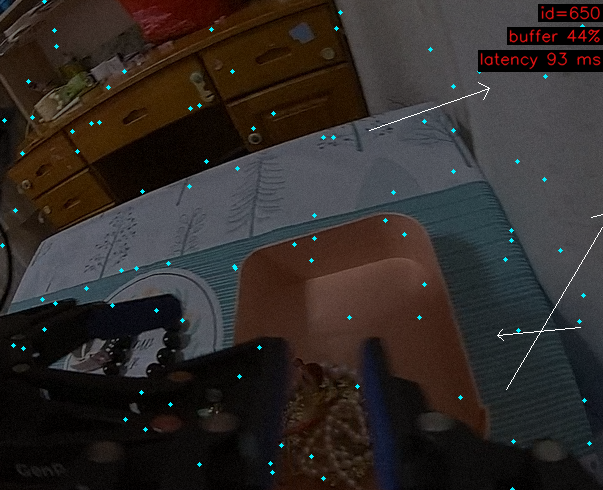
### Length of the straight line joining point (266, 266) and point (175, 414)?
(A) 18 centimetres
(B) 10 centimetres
(A) 18 centimetres

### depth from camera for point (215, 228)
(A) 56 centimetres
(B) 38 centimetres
(B) 38 centimetres

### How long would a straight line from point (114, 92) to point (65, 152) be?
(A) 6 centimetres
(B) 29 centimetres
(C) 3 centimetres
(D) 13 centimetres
(B) 29 centimetres

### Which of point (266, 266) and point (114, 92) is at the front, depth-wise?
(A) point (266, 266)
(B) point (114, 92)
(A) point (266, 266)

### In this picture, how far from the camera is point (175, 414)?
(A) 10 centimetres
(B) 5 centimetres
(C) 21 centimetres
(A) 10 centimetres

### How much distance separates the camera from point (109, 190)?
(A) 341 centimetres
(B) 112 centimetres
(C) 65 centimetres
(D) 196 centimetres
(B) 112 centimetres

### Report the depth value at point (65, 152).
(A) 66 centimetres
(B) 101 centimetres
(B) 101 centimetres

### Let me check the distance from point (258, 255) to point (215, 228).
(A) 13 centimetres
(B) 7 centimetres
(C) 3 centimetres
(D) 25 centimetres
(A) 13 centimetres

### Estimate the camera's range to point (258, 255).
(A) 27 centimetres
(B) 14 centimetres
(A) 27 centimetres

